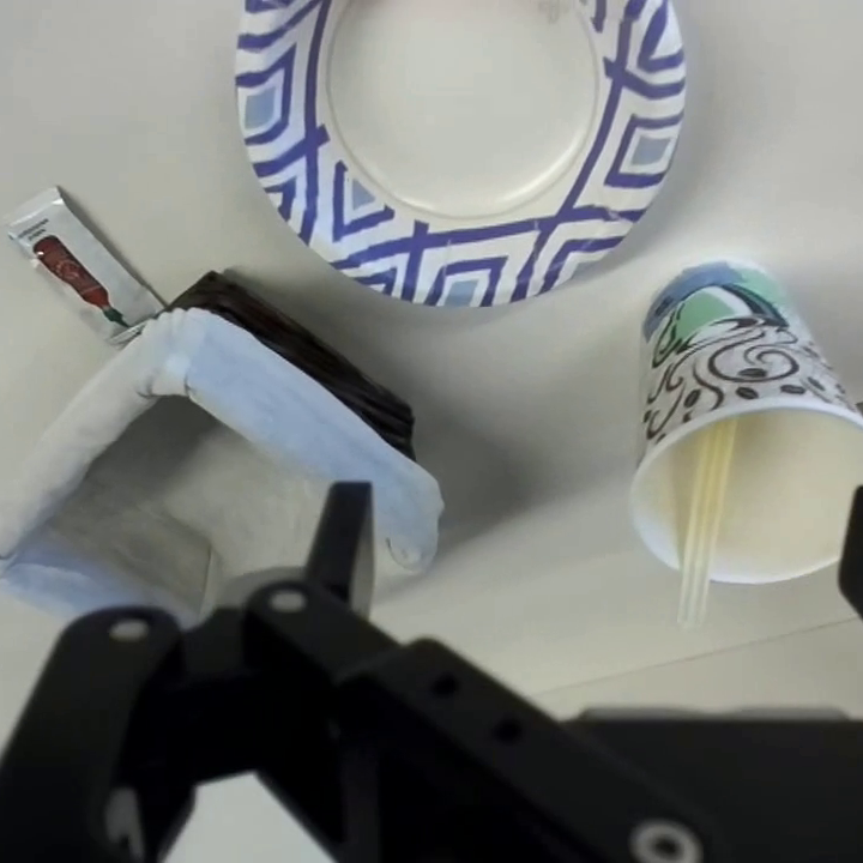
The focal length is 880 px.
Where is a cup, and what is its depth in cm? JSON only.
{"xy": [736, 367], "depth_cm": 29.4}
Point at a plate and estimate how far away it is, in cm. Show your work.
Position in the image: (459, 124)
Edge pixels: (247, 153), (674, 153)
Size in the image = 674 - 247 = 427 px
Physical size ≈ 14.7 cm
Distance = focal length · physical size / size in the image = 880 · 14.7 / 427 = 30.3 cm
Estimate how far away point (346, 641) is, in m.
0.106
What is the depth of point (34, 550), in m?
0.414
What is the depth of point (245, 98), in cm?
29.7
